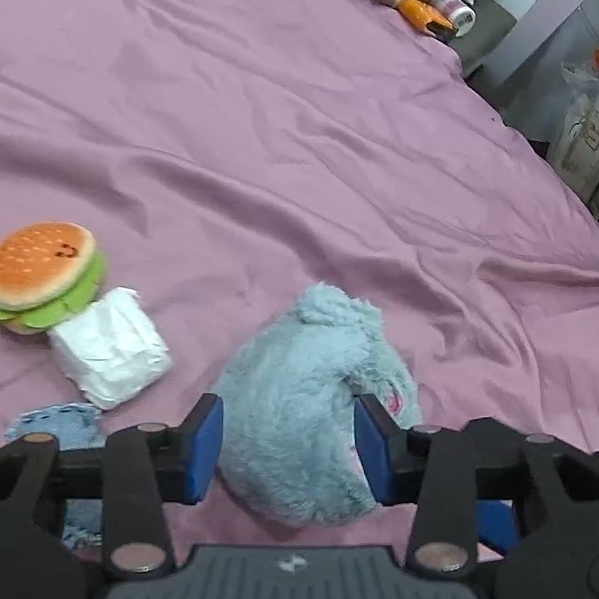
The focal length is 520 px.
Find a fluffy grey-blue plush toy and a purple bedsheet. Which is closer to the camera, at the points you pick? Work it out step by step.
Fluffy grey-blue plush toy: at (317, 375), depth ≈ 17.9 cm
Purple bedsheet: at (227, 97), depth ≈ 32.2 cm
Depths: 17.9 < 32.2
Closer: fluffy grey-blue plush toy
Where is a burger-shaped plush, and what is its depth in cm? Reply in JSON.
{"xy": [43, 271], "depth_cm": 18.6}
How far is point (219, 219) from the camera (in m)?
0.26
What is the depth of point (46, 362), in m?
0.20
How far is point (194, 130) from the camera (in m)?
0.30
